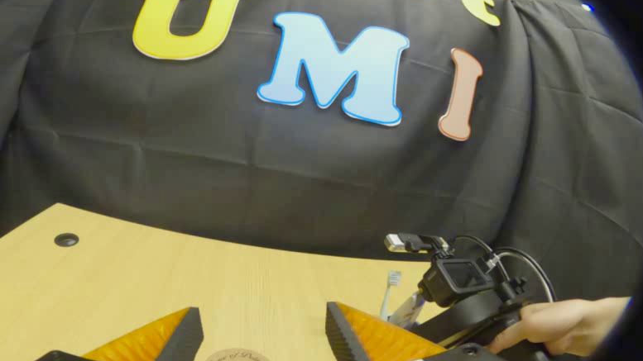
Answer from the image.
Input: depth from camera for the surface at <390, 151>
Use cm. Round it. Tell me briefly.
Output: 76 centimetres or so.
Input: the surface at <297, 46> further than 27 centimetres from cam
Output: Yes
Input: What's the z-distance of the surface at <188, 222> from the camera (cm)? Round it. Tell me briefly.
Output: Approximately 67 centimetres.
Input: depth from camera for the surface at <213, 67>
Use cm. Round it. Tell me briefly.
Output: Maybe 61 centimetres.
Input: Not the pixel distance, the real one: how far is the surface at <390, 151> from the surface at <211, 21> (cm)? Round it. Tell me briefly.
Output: About 67 centimetres.
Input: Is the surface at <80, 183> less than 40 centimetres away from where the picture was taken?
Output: No
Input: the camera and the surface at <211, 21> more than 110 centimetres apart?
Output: No
